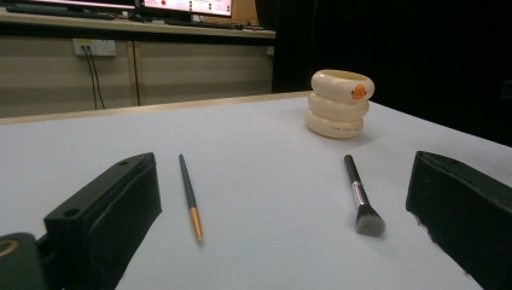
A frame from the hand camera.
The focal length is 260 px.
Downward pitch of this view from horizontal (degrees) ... 25
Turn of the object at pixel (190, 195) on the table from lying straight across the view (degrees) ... 70
